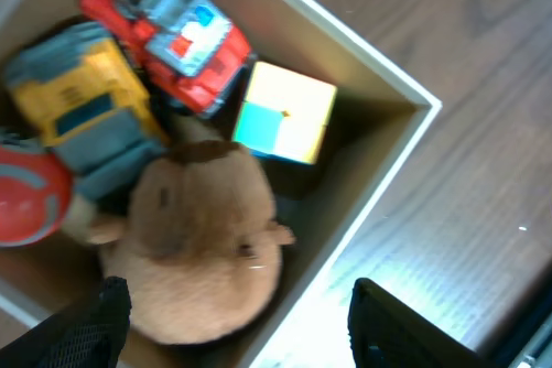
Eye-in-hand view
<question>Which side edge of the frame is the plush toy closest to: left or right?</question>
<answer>left</answer>
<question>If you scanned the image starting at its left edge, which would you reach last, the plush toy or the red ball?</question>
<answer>the plush toy</answer>
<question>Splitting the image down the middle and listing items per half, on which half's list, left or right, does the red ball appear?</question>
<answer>left</answer>
